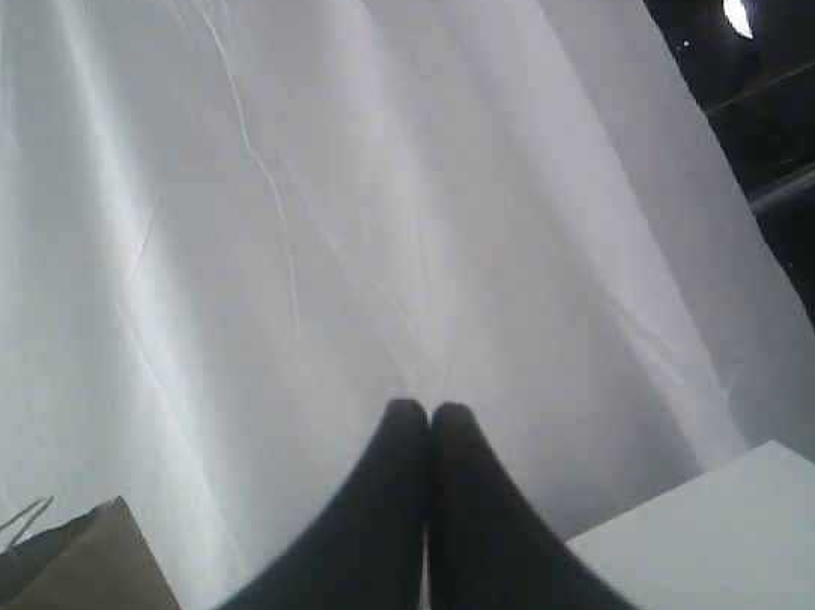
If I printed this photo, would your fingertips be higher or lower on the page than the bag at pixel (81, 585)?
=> The fingertips are higher in the photo.
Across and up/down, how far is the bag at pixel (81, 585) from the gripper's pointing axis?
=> The gripper should go 158 millimeters left and 188 millimeters down.
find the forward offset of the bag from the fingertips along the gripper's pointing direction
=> Around 171 millimeters forward.
